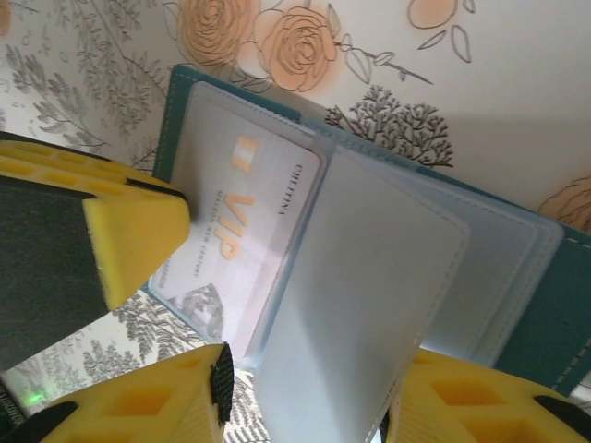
Can you tell me which way the gripper should slide sideways to line up with the card holder seen at (563, 314)? Return JSON. -> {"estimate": "right"}
If the gripper kept going straight, would its path pass the credit card seen at (235, 231) more than 0.5in away? Return JSON. -> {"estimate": true}
To get to the card holder seen at (563, 314), does the credit card seen at (235, 231) need to travel up or down in the frame? Return JSON. -> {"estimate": "down"}
How does the credit card seen at (235, 231) compare with the card holder seen at (563, 314) in distance from the camera? Answer farther or closer. Return JSON. -> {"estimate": "farther"}
